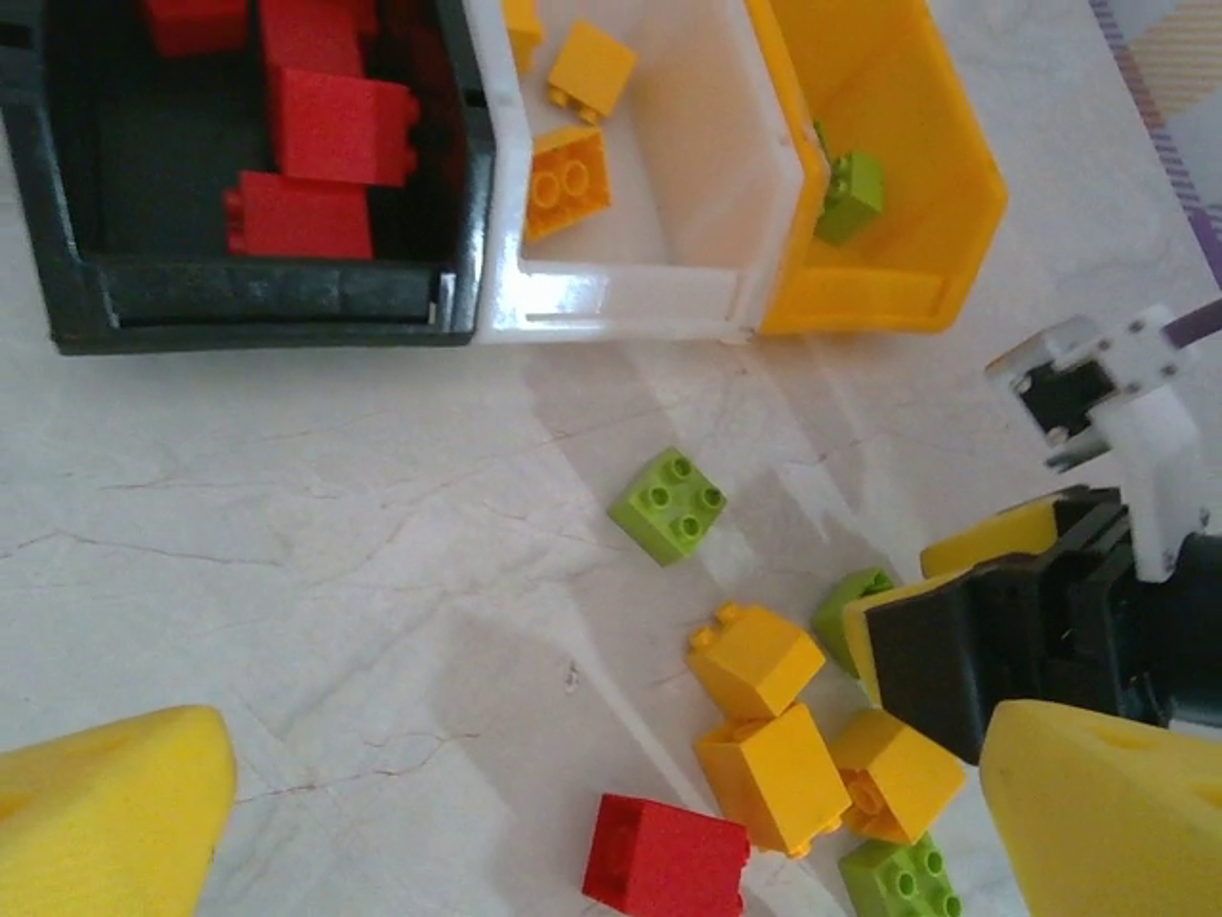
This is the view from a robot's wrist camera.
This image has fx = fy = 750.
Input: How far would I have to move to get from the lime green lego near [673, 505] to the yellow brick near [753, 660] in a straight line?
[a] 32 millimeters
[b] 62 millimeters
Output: [b]
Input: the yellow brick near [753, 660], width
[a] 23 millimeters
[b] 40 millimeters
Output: [b]
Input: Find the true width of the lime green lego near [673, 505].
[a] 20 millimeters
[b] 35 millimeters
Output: [b]
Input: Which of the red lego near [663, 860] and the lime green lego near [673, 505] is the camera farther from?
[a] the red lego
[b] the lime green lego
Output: [b]
